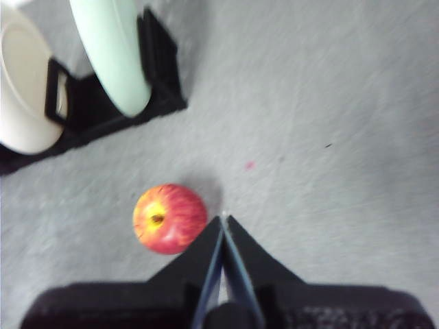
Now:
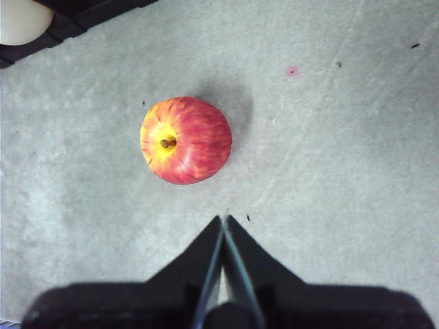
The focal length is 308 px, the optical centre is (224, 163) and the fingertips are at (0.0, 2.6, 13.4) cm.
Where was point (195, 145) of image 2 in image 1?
[180, 216]
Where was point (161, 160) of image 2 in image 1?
[151, 232]
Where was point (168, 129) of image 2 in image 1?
[158, 206]
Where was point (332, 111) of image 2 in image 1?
[280, 191]
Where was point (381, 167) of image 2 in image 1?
[320, 229]
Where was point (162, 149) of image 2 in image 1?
[152, 223]
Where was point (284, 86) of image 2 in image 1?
[244, 176]
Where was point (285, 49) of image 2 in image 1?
[243, 151]
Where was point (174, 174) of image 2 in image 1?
[162, 243]
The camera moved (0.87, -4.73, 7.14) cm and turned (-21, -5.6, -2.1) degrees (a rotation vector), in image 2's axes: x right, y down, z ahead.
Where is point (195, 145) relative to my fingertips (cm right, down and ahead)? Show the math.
Same point in image 1: (180, 216)
Lens distortion: small
With the camera's turn undone = (180, 216) rotated by (21, 5.6, 2.1) degrees = (211, 101)
Parallax in y = 101 - 145 = -44 px
Pixels from centre = 101 - 163 = -62 px
Depth = (focal length * move down - pixels from centre * move ahead) / parallax = (308 * (-4.73) - (-62) * 7.14) / (-44) = (-1456.84 - (-442.68)) / (-44) = -1014.16 / (-44) = 23.0 cm
Right of the camera = (x - centre x) * depth / focal length = (195 - 224) * 23.0 / 308 = -2.2 cm
Down from the camera = (y - centre y) * depth / focal length = (145 - 163) * 23.0 / 308 = -1.3 cm
Offset = (right, down, depth) - fingertips = (-2.2, -1.3, 23.0) - (0.0, 2.6, 13.4) = (-2.2, -3.9, 9.6) cm
Would closing now pinch that exact spot? no
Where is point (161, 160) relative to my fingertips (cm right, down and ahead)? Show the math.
Same point in image 1: (151, 232)
Lens distortion: small
With the camera's turn undone = (151, 232) rotated by (21, 5.6, 2.1) degrees = (183, 115)
Parallax in y = 115 - 160 = -45 px
Pixels from centre = 115 - 163 = -48 px
Depth = (focal length * move down - pixels from centre * move ahead) / parallax = (308 * (-4.73) - (-48) * 7.14) / (-45) = (-1456.84 - (-342.72)) / (-45) = -1114.12 / (-45) = 24.8 cm
Right of the camera = (x - centre x) * depth / focal length = (161 - 224) * 24.8 / 308 = -5.1 cm
Down from the camera = (y - centre y) * depth / focal length = (160 - 163) * 24.8 / 308 = -0.2 cm
Offset = (right, down, depth) - fingertips = (-5.1, -0.2, 24.8) - (0.0, 2.6, 13.4) = (-5.1, -2.8, 11.4) cm
Would closing now pinch that exact spot? no
